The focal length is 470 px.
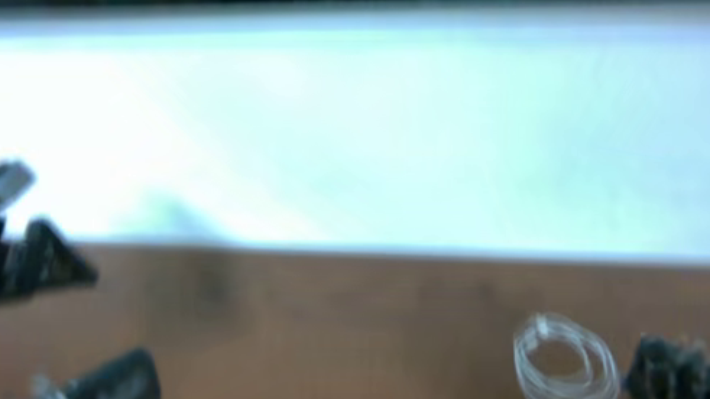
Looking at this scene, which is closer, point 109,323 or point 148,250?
point 109,323

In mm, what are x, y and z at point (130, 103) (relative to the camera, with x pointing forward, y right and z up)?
(719, -330, 142)

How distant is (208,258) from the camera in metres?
0.808

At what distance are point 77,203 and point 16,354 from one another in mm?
278

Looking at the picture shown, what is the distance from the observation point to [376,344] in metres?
0.636

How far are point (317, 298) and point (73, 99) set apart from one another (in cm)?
47.3

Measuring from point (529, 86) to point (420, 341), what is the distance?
1.220ft

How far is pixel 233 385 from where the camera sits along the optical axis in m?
0.603

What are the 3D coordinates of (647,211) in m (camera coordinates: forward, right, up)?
(0.683, 0.444, -0.018)

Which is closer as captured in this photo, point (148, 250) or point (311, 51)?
point (311, 51)

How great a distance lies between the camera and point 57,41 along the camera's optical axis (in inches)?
26.83

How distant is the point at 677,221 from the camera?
68.5cm

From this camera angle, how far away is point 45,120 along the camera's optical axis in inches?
29.97

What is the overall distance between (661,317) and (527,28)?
1.445ft

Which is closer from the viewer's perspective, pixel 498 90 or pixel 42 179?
pixel 498 90

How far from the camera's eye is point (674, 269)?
2.295ft

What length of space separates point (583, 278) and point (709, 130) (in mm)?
265

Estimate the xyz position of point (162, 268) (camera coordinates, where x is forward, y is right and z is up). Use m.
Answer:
(0.796, -0.320, -0.116)

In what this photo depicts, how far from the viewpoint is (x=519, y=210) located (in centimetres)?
71.7

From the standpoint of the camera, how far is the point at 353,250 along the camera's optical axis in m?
0.797

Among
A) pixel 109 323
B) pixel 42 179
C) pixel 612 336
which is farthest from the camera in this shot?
pixel 42 179

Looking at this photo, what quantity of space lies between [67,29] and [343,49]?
38.6 centimetres

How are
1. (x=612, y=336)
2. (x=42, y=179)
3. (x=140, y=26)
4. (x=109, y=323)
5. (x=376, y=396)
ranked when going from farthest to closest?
(x=42, y=179) → (x=109, y=323) → (x=140, y=26) → (x=612, y=336) → (x=376, y=396)
